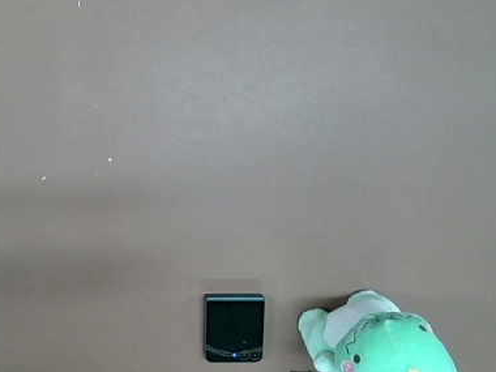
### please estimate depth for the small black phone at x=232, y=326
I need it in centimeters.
It's about 61.0 cm away.

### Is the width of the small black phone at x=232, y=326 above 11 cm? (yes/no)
No.

